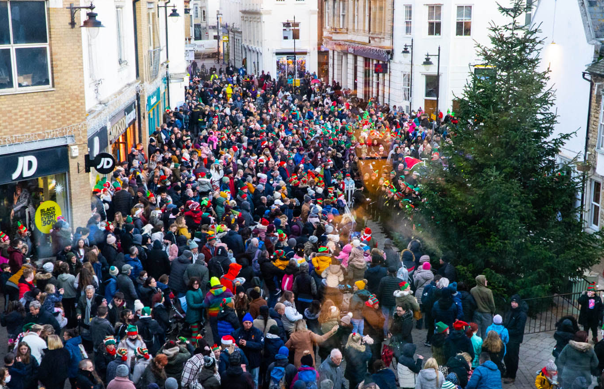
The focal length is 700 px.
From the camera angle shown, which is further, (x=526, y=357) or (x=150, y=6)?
(x=150, y=6)

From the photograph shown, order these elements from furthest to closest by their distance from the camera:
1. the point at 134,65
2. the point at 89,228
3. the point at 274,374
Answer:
the point at 134,65, the point at 89,228, the point at 274,374

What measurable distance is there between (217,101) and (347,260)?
22888 millimetres

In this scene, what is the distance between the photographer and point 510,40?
1399cm

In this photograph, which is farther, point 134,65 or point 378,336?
point 134,65

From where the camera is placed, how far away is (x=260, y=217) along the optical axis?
17.0m

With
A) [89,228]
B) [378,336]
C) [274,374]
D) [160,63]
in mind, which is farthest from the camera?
[160,63]

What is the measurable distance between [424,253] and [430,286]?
2.39 metres

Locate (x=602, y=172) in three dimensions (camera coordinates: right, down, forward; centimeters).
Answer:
(795, -57, 1807)

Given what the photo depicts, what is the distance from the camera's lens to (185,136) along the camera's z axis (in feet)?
81.4

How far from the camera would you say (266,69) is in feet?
201

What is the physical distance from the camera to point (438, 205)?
563 inches

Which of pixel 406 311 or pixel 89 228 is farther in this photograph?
pixel 89 228

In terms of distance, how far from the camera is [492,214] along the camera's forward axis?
44.8 feet

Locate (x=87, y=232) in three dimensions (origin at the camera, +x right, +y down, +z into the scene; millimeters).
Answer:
(-4102, 732, 13590)

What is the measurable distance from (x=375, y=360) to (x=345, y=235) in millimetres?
6204

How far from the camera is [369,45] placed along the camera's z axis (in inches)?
1740

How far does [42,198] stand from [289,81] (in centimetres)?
3490

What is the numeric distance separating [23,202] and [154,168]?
17.0 feet

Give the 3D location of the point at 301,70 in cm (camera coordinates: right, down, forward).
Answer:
(-3, -1070, 6004)

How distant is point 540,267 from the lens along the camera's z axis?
13697 millimetres

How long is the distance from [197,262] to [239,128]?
584 inches

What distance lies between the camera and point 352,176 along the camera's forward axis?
71.7 ft
